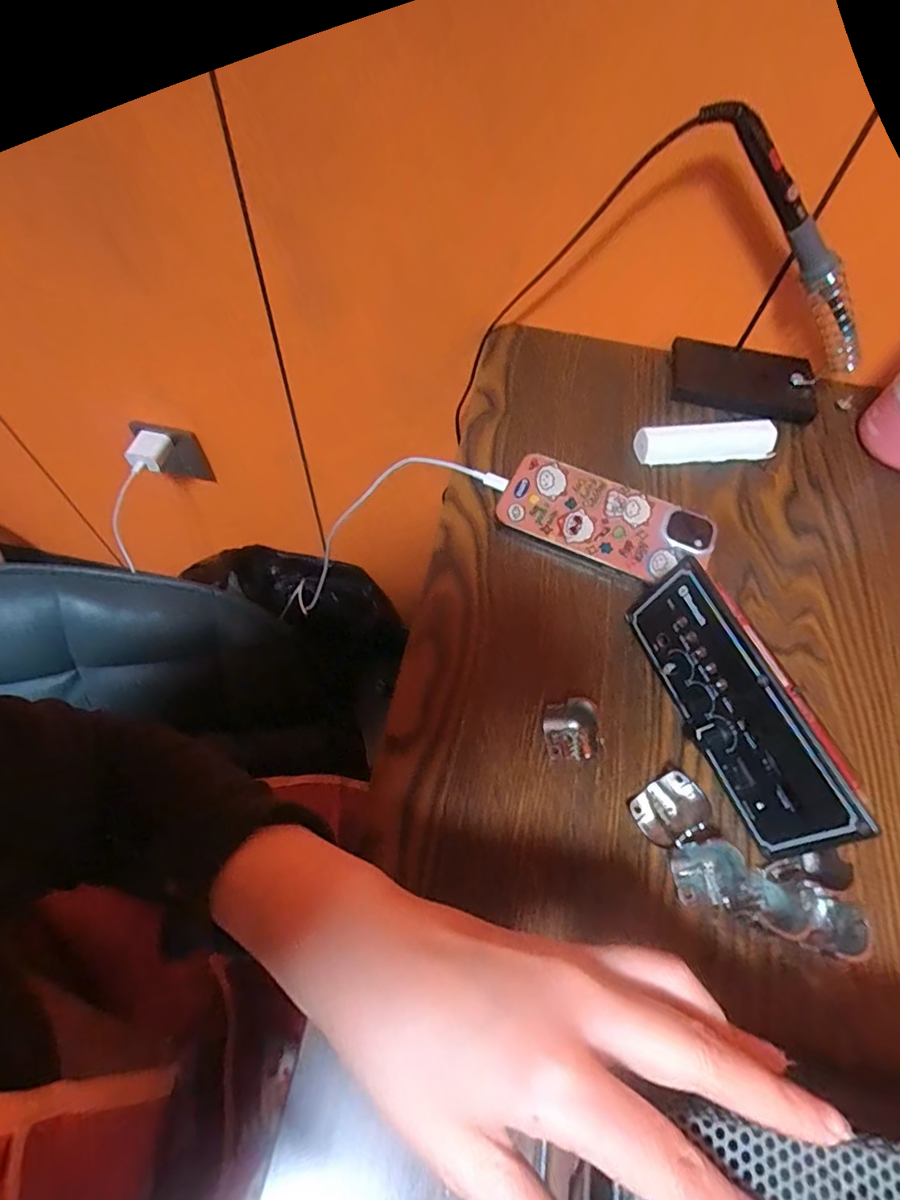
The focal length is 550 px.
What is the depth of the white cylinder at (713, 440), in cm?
41.3
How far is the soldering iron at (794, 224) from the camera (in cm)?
37.0
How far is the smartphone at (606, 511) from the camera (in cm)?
37.4
